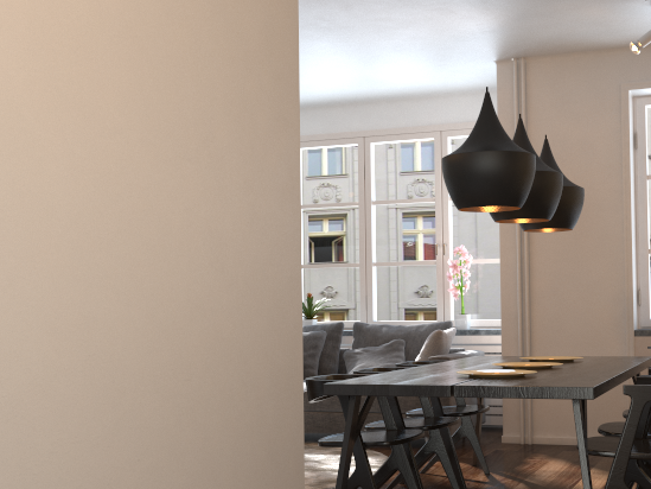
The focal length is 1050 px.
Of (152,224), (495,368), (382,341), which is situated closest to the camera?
(152,224)

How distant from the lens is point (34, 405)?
5.50 ft

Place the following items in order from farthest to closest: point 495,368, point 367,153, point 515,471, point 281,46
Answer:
point 367,153, point 515,471, point 495,368, point 281,46

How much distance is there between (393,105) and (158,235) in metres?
7.13

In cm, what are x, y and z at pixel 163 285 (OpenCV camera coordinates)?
(-32, 8, 205)

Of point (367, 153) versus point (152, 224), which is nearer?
point (152, 224)

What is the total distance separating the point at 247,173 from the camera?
7.91 ft

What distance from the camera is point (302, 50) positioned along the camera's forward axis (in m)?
7.36

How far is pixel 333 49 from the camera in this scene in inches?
289

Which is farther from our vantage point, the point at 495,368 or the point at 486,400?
the point at 486,400

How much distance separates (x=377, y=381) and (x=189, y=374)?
2.29m

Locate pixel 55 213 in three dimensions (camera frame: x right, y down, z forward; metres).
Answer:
(-0.45, -0.05, 1.75)

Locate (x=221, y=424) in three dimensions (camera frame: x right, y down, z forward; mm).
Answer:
(-224, 386, 2247)

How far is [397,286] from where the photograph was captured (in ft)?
214

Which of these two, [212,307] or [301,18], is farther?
[301,18]

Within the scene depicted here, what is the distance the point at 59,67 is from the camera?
1777 mm

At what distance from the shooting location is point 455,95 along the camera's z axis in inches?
347

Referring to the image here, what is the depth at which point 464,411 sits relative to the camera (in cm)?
577

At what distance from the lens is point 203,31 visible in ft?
7.36

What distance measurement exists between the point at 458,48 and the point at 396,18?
2.94 feet

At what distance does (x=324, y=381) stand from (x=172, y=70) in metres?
2.69

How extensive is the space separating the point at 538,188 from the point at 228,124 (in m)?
3.00

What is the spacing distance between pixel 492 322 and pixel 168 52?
266 inches
